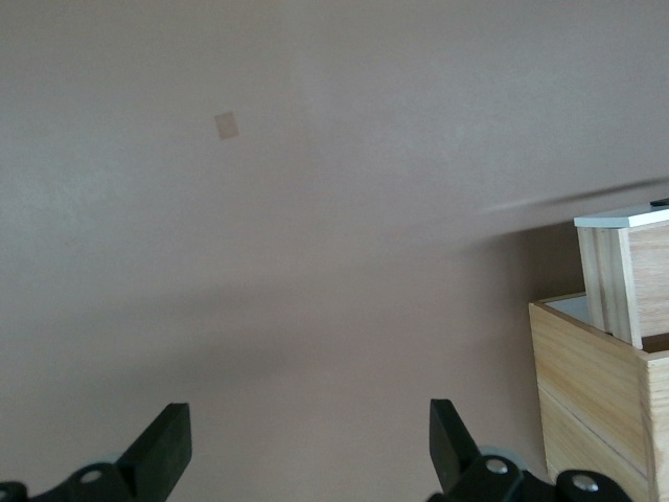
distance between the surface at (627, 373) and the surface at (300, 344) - 35.4 cm
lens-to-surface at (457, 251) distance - 52.2 cm
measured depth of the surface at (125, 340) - 53.1 cm
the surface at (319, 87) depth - 49.4 cm
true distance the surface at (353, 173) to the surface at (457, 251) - 16.6 cm
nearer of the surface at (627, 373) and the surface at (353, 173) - the surface at (627, 373)
